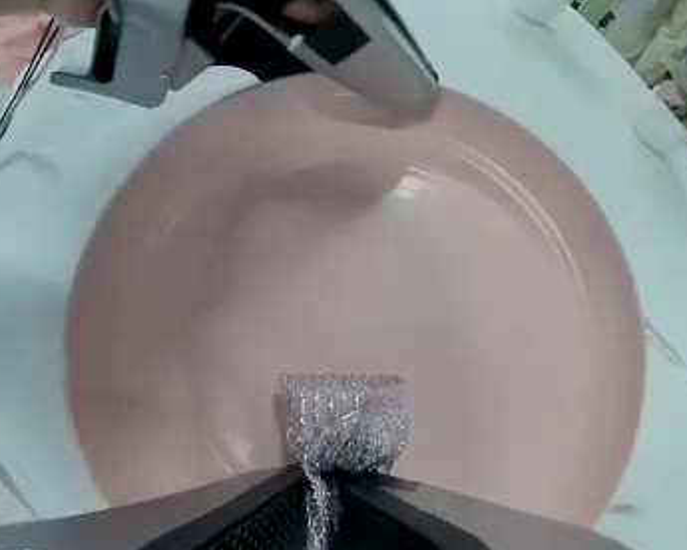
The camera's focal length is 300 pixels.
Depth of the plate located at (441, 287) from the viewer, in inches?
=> It's about 5.5 inches away.
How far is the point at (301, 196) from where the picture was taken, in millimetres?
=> The depth is 150 millimetres.
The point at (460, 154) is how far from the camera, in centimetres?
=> 15.5 centimetres.
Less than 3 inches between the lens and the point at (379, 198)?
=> No.
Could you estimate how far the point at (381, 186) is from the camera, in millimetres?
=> Around 155 millimetres.
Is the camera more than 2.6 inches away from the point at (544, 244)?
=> Yes.
